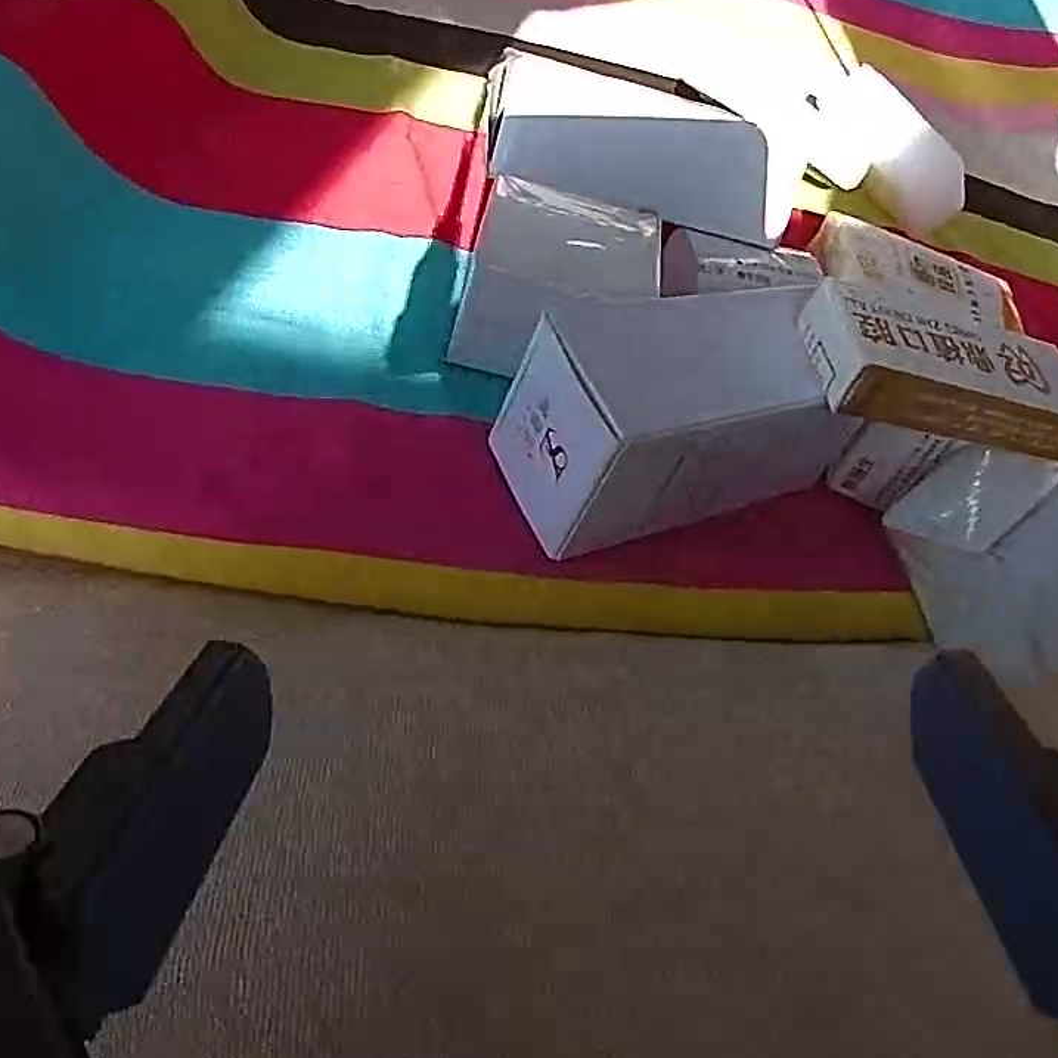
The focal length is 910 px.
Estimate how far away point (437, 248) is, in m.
0.249
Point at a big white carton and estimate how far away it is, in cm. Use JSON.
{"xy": [641, 419], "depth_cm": 16.9}
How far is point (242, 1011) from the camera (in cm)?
9.8
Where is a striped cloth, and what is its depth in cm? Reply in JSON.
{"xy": [9, 160], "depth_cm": 17.8}
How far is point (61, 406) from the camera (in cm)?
16.9
